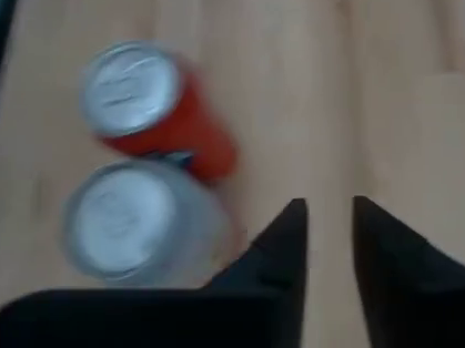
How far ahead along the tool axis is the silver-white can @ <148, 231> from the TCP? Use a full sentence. The fingertips would draw level with the silver-white can @ <148, 231> after a forward move of 4.0 centimeters.
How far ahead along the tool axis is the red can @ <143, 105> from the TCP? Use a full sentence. The fingertips would draw level with the red can @ <143, 105> after a forward move of 7.9 centimeters.
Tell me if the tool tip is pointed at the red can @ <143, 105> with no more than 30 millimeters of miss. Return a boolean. false
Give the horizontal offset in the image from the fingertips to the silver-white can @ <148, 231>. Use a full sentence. The arm's lateral step to align the jaws with the silver-white can @ <148, 231> is 7.2 centimeters to the left.
